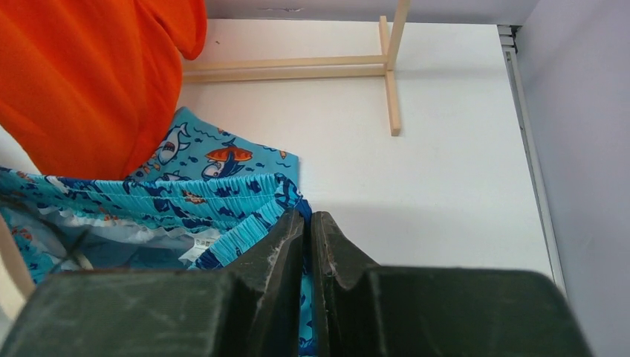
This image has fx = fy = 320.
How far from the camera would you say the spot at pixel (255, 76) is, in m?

0.601 m

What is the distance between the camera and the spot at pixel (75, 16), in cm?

32.3 cm

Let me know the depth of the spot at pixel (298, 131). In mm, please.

556 mm

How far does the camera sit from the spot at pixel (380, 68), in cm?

58.6 cm

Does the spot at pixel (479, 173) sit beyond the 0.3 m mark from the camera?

yep

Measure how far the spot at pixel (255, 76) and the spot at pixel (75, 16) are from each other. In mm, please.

310 mm

